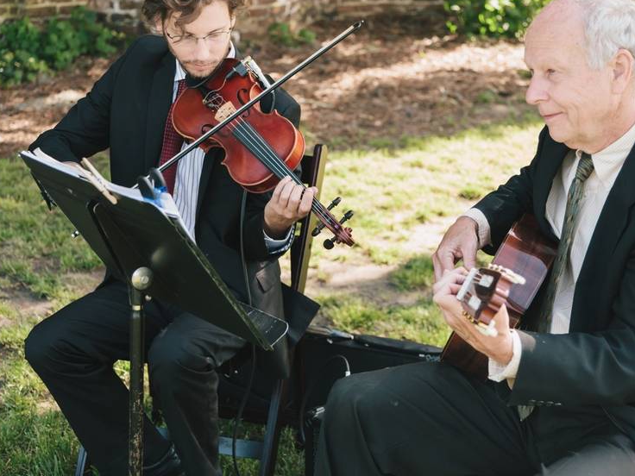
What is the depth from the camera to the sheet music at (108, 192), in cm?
213.3
